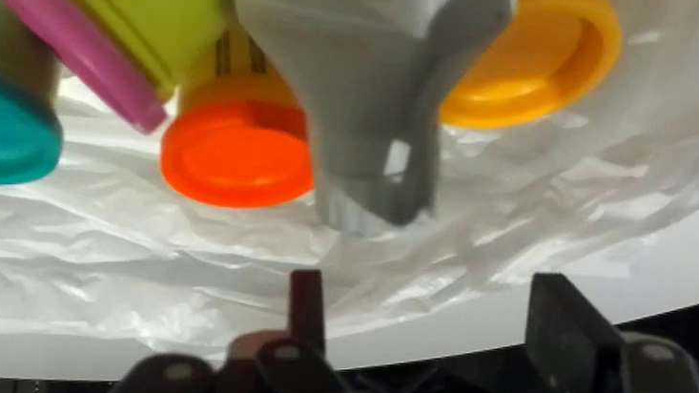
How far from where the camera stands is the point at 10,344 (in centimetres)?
52.2

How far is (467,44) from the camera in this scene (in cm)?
13.2

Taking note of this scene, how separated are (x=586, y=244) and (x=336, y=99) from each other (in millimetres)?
101

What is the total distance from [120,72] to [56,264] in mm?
134

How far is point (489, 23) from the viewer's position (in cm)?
13.3

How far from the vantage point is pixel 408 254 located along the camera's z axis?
238 millimetres

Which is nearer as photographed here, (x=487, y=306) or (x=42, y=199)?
(x=42, y=199)

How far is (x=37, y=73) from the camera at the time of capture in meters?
0.17

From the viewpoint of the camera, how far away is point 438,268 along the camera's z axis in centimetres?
22.8

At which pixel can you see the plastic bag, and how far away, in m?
(70, 280), 0.260 m

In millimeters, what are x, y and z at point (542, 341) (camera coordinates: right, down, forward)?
(43, 33, 160)

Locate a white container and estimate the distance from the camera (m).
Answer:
[355, 23], 0.134 m

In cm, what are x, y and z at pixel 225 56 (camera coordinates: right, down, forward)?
(-3.7, -4.2, 20.7)

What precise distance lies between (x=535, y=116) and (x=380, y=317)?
92mm

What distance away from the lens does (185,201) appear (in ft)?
0.87

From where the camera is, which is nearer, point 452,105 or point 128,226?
point 452,105

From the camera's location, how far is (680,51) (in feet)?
0.60

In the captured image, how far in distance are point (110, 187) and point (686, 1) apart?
193mm

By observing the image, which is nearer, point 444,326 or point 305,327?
point 305,327
